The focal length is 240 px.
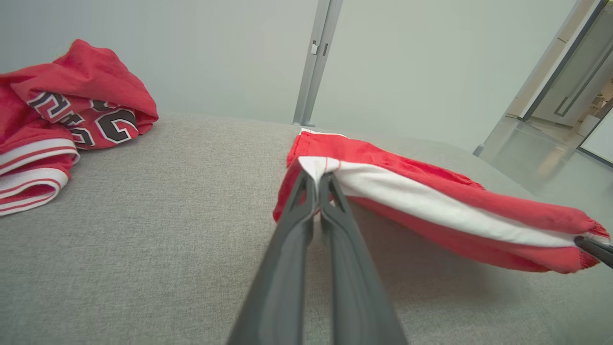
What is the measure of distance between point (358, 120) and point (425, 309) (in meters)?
0.714

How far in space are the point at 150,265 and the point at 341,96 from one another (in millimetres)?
719

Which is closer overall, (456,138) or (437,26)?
(437,26)

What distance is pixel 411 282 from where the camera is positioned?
0.221 metres

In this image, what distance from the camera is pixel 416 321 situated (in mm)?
196

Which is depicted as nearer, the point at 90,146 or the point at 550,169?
the point at 90,146

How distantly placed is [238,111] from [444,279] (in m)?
0.649

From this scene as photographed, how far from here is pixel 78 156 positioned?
22.8 centimetres

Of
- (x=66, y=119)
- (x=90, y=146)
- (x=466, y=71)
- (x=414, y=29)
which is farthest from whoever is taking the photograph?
(x=466, y=71)

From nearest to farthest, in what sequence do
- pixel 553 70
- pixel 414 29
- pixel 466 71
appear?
1. pixel 414 29
2. pixel 466 71
3. pixel 553 70

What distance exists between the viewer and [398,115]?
2.883 ft

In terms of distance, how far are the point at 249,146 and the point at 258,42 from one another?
1.341 feet

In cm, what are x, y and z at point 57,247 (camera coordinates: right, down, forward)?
(-18.7, 6.2, 16.6)

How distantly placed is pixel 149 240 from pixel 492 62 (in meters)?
1.151

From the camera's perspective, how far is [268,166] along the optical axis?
1.013ft

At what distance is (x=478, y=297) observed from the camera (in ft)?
0.750

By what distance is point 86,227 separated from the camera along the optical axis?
0.603ft

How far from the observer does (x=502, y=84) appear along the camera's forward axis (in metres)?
0.916

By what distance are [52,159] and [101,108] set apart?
7.3cm

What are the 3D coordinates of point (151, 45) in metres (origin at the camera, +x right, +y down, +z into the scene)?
(-0.375, -0.294, 0.557)

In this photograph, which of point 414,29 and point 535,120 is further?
point 535,120

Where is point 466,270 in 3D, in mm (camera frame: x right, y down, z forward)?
(178, 117, 250)

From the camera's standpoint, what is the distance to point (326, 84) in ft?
2.430
